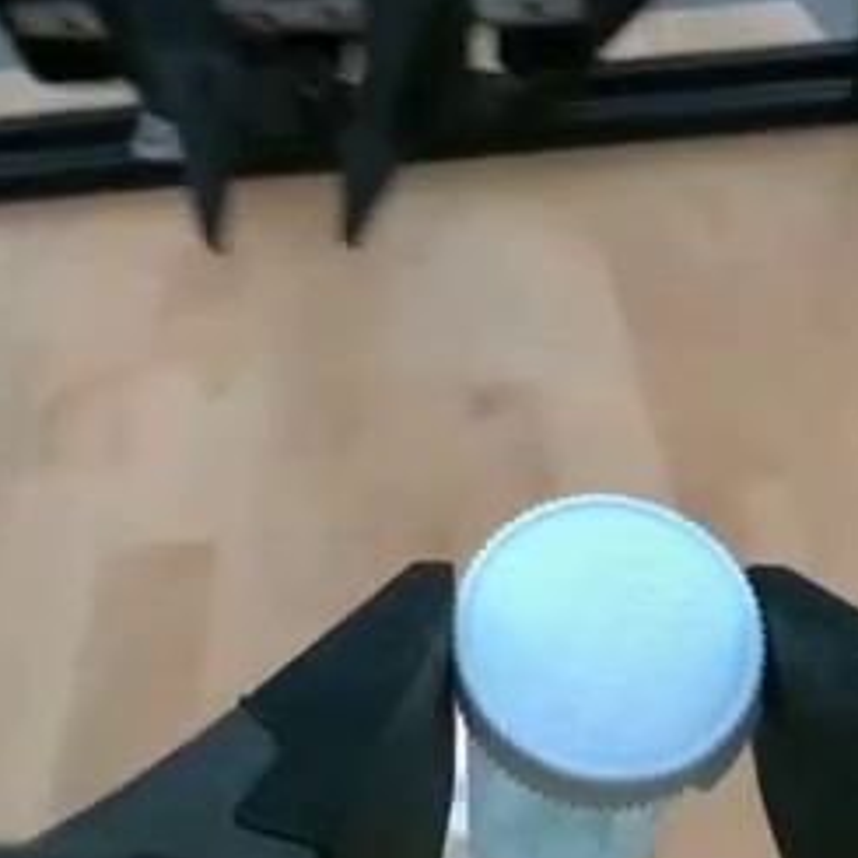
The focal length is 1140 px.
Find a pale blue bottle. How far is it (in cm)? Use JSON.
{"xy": [590, 684], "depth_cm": 8.9}
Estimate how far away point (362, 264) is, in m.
0.60
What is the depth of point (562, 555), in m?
0.09
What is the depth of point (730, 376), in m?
0.52
